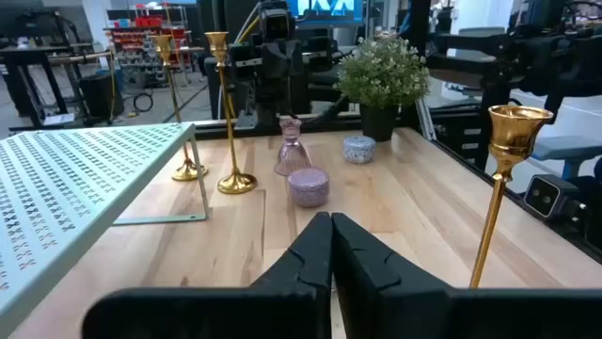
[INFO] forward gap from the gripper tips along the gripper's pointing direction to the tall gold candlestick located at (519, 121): 5.9cm
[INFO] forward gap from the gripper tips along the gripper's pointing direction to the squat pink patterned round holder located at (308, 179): 31.6cm
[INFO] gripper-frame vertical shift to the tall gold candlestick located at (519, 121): 2.7cm up
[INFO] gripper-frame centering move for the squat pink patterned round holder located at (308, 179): 0.5cm to the left, 10.5cm down
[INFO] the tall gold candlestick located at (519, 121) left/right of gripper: right
